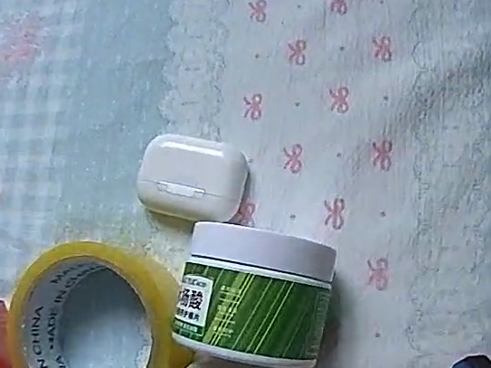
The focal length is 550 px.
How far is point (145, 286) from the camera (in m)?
0.26
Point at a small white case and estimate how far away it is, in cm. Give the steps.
Pixel: (193, 178)
Edges: (139, 168), (244, 188)
Size in pixels = √((244 - 139)² + (188 - 168)²) = 107 px
Real size ≈ 5.7 cm
Depth = focal length · real size / size in pixels = 550 · 5.7 / 107 = 29.3 cm
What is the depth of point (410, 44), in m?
0.27
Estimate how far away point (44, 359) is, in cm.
28.2
